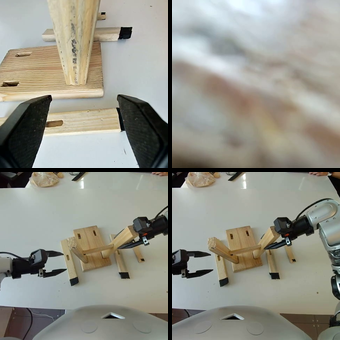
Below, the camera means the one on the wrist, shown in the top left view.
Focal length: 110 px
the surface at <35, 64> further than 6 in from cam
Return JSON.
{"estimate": true}
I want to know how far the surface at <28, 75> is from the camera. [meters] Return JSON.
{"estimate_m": 0.214}
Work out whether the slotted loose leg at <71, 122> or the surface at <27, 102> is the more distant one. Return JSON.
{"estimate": "slotted loose leg at <71, 122>"}
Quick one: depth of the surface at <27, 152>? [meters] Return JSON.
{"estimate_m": 0.059}
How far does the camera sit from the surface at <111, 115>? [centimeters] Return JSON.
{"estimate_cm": 15.6}
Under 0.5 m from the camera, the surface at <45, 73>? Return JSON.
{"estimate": true}
